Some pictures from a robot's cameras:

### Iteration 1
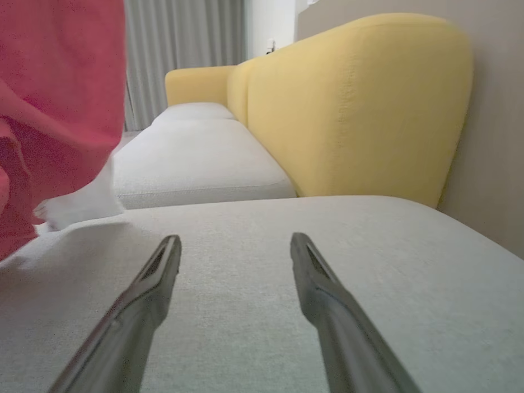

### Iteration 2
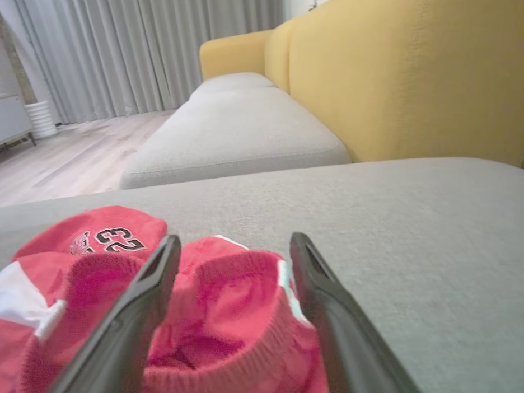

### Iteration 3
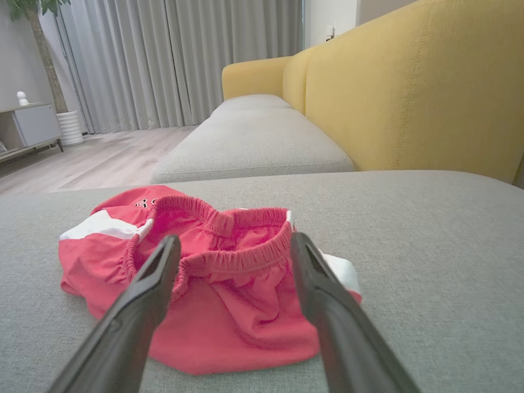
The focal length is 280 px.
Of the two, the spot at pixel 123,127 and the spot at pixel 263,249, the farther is the spot at pixel 123,127.
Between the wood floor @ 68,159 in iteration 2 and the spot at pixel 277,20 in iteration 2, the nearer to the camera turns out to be the wood floor @ 68,159 in iteration 2.
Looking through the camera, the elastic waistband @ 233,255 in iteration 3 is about 179 mm away.
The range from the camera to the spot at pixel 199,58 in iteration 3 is 3498 mm.
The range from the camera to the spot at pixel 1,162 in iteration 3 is 2496 mm.
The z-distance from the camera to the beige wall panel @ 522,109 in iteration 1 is 554 mm.
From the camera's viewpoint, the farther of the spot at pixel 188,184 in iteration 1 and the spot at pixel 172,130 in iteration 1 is the spot at pixel 172,130 in iteration 1.
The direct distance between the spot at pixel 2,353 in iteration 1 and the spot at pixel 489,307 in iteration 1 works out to 416 mm.
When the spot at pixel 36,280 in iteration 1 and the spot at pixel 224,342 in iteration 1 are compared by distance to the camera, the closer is the spot at pixel 224,342 in iteration 1.
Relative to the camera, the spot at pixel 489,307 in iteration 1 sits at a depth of 260 mm.
